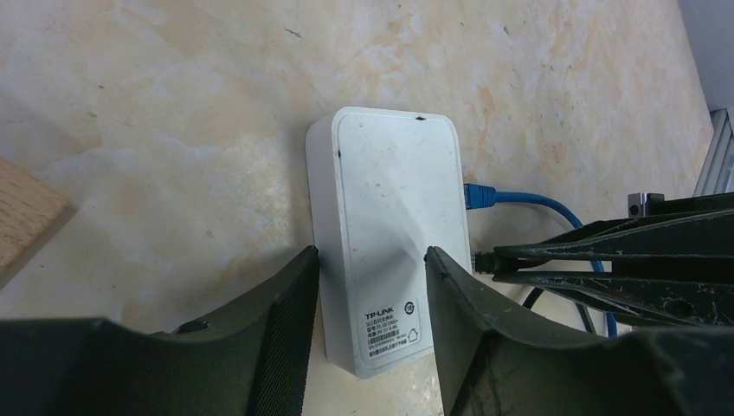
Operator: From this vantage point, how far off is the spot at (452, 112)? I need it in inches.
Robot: 8.2 inches
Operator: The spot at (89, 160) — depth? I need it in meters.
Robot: 0.113 meters
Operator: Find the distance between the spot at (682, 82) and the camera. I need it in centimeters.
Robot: 45.4 centimeters
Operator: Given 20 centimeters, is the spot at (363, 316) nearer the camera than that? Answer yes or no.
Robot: yes
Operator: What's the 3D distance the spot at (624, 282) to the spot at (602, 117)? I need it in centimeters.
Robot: 20.1 centimeters
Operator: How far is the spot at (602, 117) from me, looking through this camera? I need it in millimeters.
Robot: 319 millimeters
